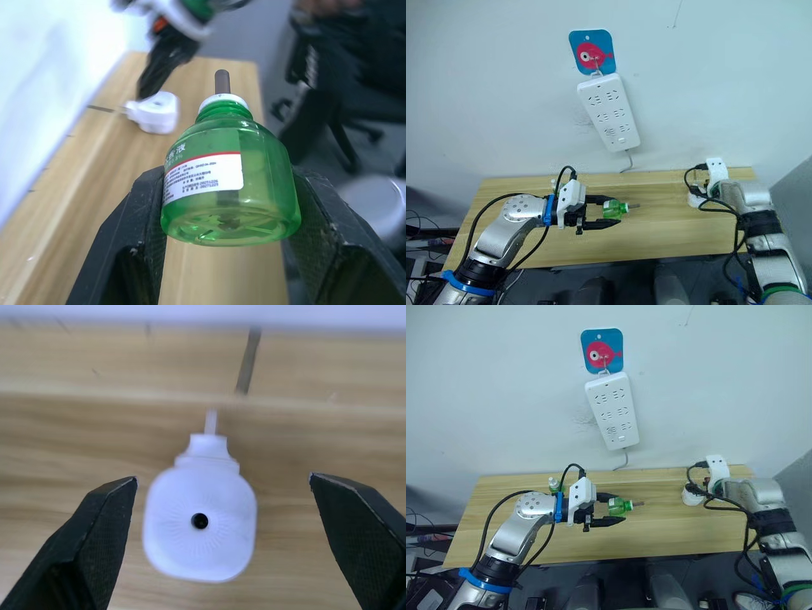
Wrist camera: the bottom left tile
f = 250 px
Teleop here, how wide is the mosquito repellent heater at <200, 526> so I can set the jaws (cm)? Answer: approximately 5.4 cm
Guess how far the mosquito repellent heater at <200, 526> is from the lens. Use cm. Answer: approximately 11.9 cm
